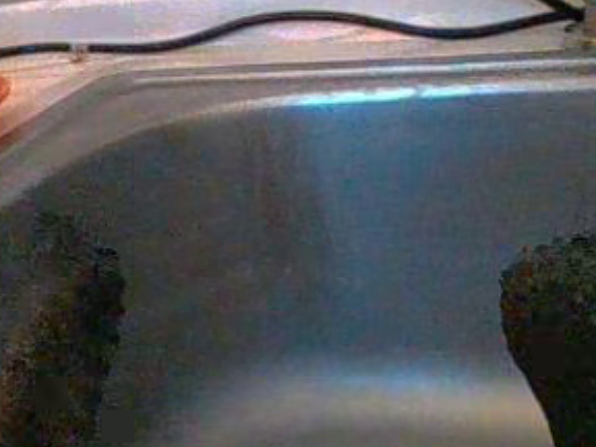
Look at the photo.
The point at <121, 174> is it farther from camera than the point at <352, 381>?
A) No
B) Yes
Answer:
A
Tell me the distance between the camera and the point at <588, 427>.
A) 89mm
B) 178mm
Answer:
A
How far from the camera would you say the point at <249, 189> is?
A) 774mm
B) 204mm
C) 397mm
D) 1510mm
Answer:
C
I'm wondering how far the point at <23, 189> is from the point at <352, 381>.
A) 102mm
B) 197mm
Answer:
B
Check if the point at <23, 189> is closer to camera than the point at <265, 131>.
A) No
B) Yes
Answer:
B
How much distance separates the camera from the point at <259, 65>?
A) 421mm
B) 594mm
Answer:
A
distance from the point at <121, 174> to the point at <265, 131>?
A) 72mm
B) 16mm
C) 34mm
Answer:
A
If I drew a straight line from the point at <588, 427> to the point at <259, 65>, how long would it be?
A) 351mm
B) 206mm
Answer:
A
